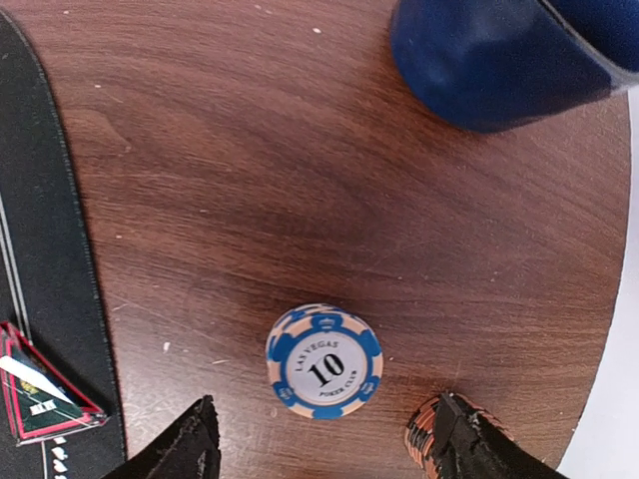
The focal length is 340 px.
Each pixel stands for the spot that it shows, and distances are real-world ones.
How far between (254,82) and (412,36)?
0.219 ft

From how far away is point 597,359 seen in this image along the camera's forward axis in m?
0.16

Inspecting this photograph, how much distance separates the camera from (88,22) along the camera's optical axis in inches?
4.61

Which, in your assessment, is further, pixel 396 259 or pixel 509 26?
pixel 396 259

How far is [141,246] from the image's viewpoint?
0.12 meters

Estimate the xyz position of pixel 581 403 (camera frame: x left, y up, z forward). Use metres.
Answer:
(-0.167, -0.108, 0.157)

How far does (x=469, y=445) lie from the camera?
0.222ft

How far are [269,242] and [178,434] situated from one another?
0.260 feet

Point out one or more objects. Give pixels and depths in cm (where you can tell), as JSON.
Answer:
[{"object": "red triangle marker", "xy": [40, 391]}, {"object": "dark blue cup", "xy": [500, 55], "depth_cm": 7.8}]

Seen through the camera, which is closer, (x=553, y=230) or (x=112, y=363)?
(x=112, y=363)

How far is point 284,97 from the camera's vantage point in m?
0.13

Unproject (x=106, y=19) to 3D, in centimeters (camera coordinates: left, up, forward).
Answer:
(10.7, 10.7, 11.9)

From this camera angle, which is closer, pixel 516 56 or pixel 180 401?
pixel 516 56

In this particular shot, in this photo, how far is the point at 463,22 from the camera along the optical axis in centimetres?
8.0

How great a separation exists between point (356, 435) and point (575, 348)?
0.14 m

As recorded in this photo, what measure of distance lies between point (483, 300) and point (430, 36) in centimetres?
11.5

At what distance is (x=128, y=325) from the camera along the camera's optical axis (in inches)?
4.82

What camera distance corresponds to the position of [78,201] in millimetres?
118
